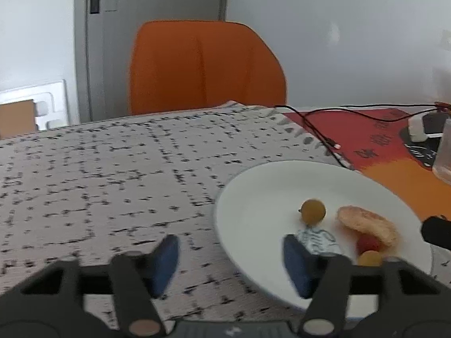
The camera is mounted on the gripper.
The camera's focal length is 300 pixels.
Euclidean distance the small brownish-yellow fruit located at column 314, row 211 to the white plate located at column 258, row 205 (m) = 0.06
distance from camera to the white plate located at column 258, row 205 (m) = 0.29
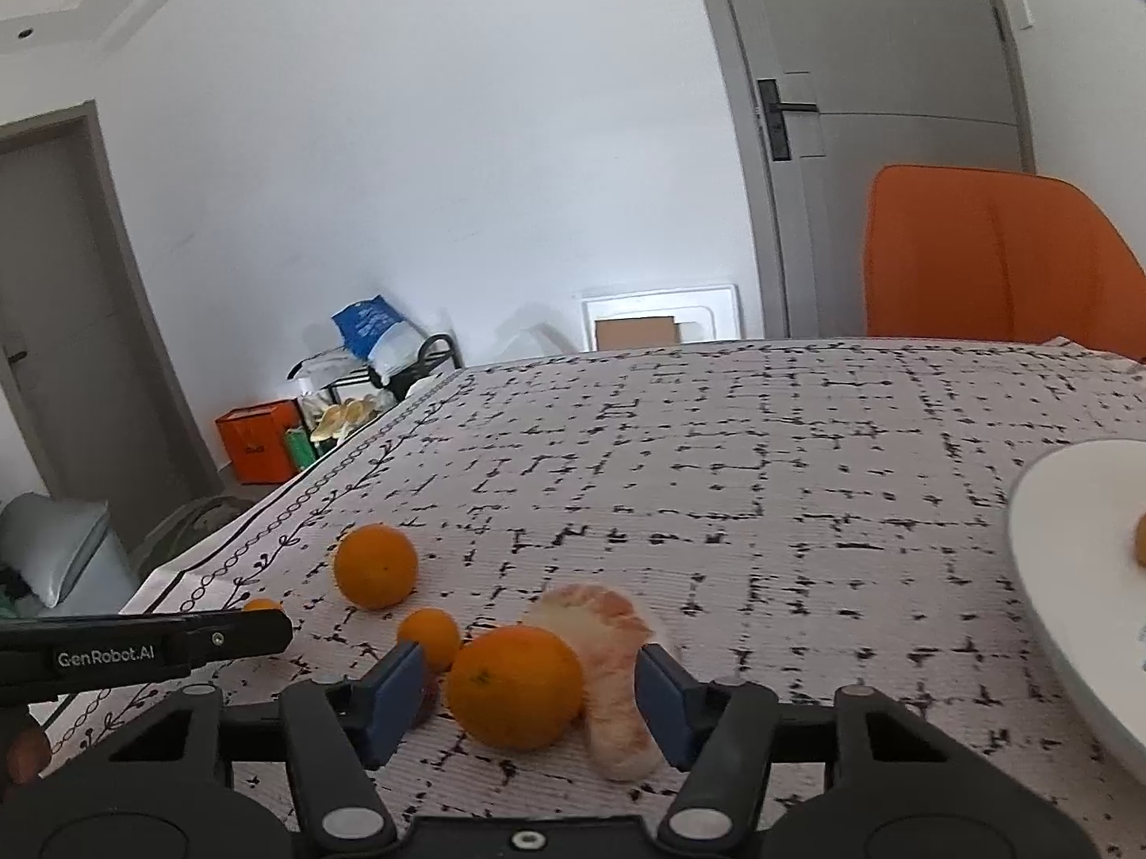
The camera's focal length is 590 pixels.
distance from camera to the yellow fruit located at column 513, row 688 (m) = 0.17
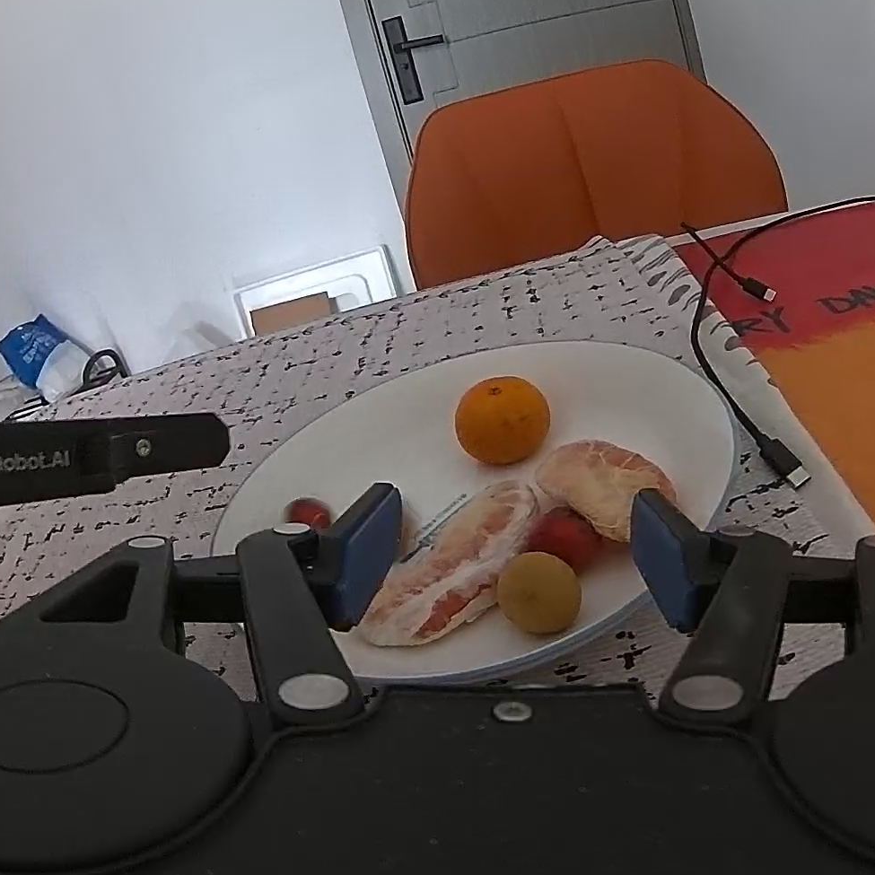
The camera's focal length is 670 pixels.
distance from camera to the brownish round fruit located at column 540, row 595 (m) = 0.20
